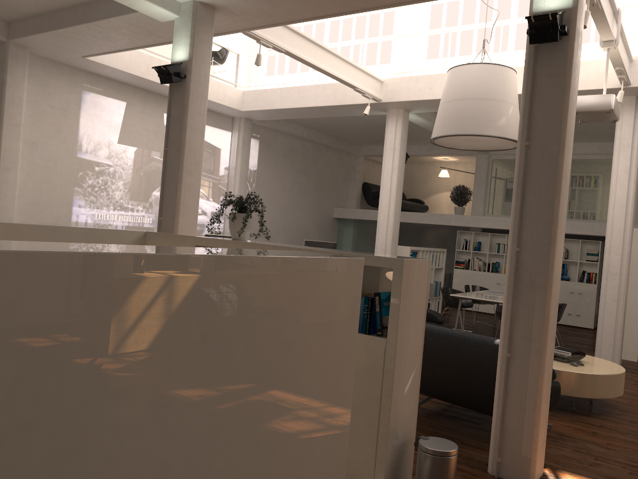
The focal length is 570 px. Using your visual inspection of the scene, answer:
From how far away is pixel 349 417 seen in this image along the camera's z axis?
12.7 feet

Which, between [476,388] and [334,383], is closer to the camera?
[334,383]

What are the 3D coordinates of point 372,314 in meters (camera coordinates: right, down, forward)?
(0.43, 0.61, 4.58)

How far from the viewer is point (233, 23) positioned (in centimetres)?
830

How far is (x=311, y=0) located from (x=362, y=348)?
476 centimetres

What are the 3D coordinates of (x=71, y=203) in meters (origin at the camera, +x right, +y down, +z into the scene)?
(-5.16, -0.75, 11.84)

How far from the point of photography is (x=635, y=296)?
1156 centimetres

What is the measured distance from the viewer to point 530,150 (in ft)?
16.6

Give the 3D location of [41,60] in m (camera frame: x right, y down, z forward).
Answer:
(-5.41, -3.49, 11.09)

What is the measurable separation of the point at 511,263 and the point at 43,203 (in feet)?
31.5

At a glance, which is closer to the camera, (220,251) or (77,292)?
(77,292)

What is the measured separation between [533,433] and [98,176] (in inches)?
409

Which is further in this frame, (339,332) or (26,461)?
(339,332)

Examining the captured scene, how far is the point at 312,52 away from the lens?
10.1 metres

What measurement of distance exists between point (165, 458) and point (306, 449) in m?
1.16

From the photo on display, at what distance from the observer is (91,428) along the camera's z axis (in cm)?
220

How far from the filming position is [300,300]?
3295 millimetres

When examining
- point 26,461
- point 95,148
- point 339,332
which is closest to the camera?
point 26,461

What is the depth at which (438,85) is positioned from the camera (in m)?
11.6

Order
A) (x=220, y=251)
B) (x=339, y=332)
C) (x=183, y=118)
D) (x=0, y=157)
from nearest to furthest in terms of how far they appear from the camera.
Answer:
1. (x=220, y=251)
2. (x=339, y=332)
3. (x=183, y=118)
4. (x=0, y=157)

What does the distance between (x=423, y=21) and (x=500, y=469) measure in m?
10.6

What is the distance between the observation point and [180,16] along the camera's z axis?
7688 mm

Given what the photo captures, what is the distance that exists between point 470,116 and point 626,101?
4000 millimetres
